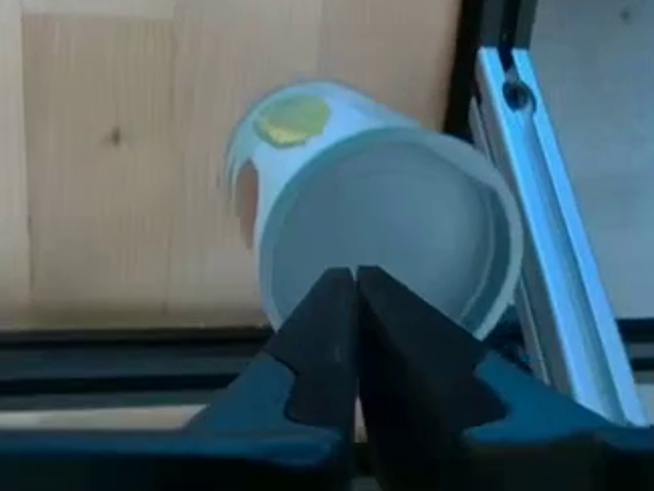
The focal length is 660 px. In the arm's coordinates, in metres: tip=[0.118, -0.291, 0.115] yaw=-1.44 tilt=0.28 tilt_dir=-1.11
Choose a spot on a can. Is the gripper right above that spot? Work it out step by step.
Can: pixel (362, 188)
Spot straight below the gripper: (278, 217)
Gap right in the image ≈ 0.022 m
Gap up in the image ≈ 0.004 m
Image right, in the arm's axes = (cos(yaw), sin(yaw)) = (cos(-1.44), sin(-1.44)) = (0.130, -0.991)
Image up, in the arm's axes = (-sin(yaw), cos(yaw)) = (0.991, 0.130)
Move = gap right · image right + gap up · image up = 0.022 · (0.130, -0.991) + 0.004 · (0.991, 0.130) = (0.007, -0.021) m
New position = tip + move = (0.118, -0.291) + (0.007, -0.021) = (0.125, -0.312) m
Distance to move = √(0.007² + (-0.021)²) = 0.022 m
Lined up (within 0.02 m)? 0.022 ≥ 0.02, so no
